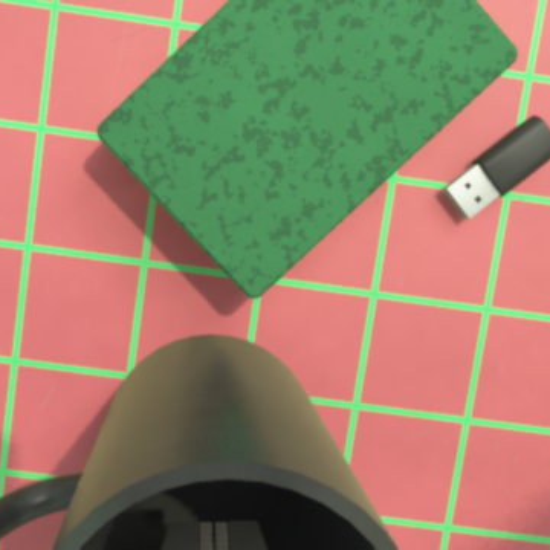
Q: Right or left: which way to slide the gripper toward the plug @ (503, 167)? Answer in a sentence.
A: From the hand's current position, the plug @ (503, 167) is to the right.
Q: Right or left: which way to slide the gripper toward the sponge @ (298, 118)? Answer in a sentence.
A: From the hand's current position, the sponge @ (298, 118) is to the right.
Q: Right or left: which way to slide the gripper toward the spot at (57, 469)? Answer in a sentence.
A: From the hand's current position, the spot at (57, 469) is to the left.
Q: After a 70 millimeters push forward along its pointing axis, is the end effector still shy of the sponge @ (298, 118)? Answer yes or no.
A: No.
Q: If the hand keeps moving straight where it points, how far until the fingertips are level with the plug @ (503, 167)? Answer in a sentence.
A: The plug @ (503, 167) lies ahead of the gripper tips, along the gripper axis, by 75 millimeters.
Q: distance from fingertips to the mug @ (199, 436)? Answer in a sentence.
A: From the end effector fingertips to the mug @ (199, 436) it is 32 millimeters.
